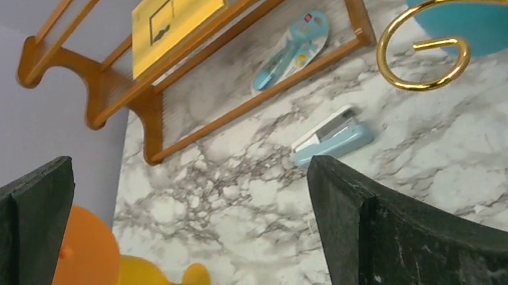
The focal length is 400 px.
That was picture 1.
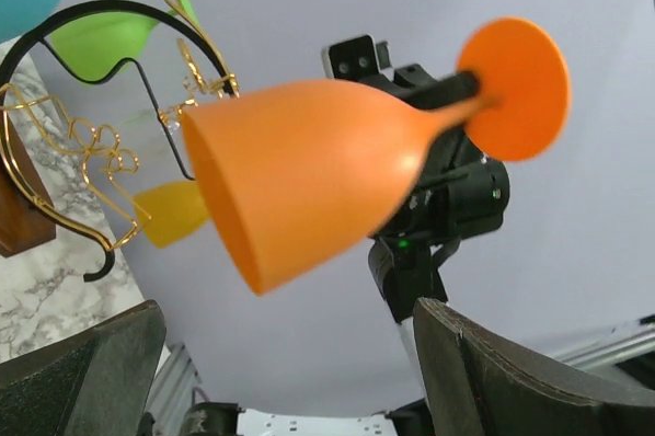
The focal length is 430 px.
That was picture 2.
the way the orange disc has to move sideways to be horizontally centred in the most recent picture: left.
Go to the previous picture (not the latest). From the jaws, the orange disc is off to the left as seen in the photo.
